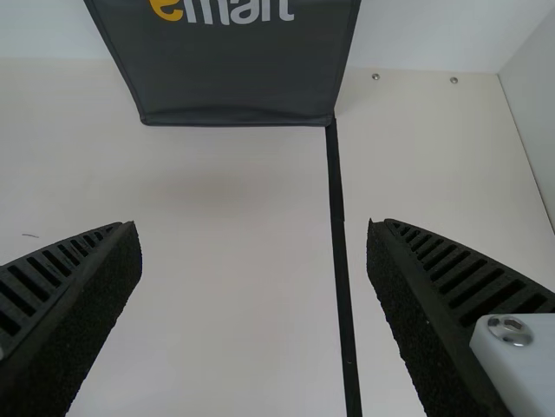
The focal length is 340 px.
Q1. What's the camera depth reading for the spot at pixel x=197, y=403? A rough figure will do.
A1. I'd say 15 inches.

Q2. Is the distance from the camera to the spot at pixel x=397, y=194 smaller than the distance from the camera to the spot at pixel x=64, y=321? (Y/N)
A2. N

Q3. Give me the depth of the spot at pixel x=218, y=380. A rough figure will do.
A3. That's 15 inches.

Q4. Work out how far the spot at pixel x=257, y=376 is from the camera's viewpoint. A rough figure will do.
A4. Estimated at 15 inches.

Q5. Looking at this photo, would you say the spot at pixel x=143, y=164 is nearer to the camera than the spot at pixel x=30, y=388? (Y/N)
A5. N

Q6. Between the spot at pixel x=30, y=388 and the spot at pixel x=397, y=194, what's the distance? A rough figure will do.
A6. 19 inches

